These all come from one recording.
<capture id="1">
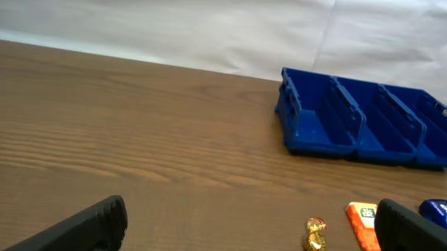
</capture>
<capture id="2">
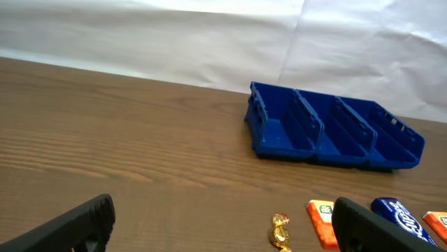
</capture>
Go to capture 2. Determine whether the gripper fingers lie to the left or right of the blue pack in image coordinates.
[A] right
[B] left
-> [B] left
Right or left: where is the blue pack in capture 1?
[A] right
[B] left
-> [A] right
